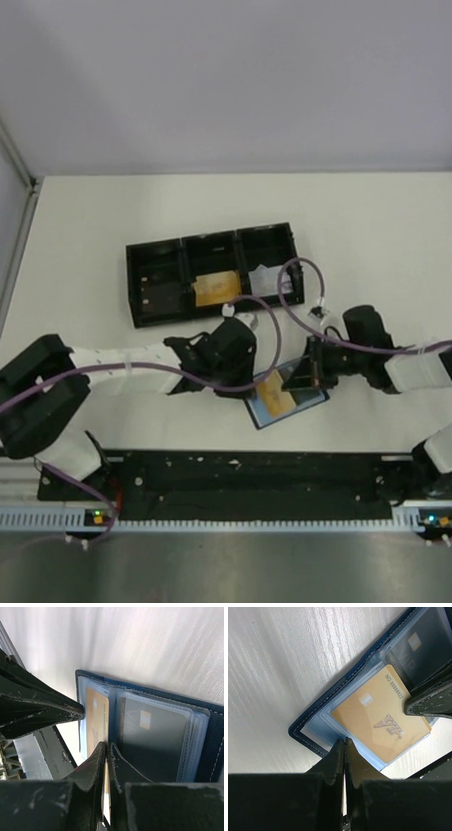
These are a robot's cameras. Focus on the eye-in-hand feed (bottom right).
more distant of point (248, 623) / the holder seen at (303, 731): The holder seen at (303, 731)
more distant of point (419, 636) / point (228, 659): Point (419, 636)
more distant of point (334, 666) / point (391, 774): Point (391, 774)
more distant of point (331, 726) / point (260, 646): Point (331, 726)
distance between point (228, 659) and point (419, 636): 5 in
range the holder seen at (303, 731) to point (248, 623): 3 in
